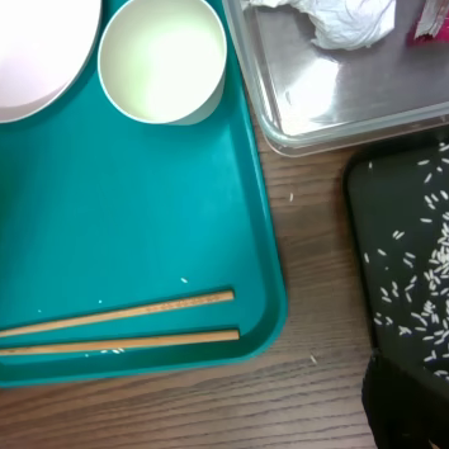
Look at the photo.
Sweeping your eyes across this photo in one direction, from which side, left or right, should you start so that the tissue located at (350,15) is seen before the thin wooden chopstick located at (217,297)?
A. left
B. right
B. right
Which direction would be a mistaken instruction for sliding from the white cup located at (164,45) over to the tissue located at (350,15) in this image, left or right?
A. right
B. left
B. left
